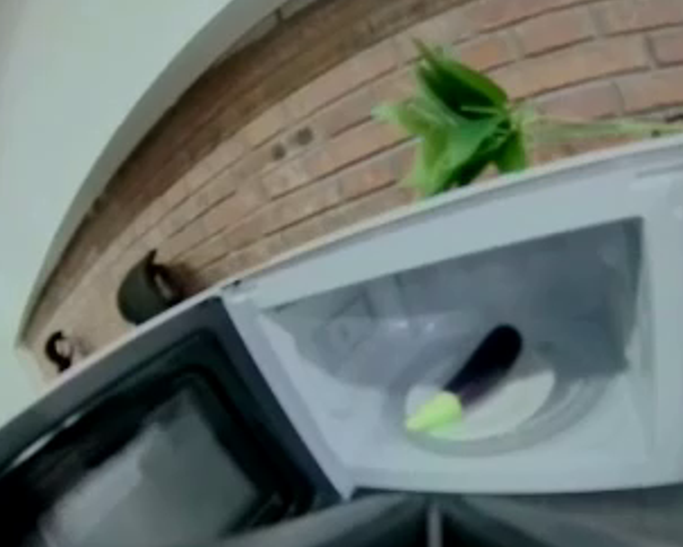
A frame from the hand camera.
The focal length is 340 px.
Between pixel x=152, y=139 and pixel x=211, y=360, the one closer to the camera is pixel x=211, y=360.
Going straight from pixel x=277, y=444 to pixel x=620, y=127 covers 23 in.
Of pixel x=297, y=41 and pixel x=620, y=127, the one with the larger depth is pixel x=297, y=41.
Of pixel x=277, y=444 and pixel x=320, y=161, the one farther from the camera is pixel x=320, y=161.
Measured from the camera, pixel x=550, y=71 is 16 in away.
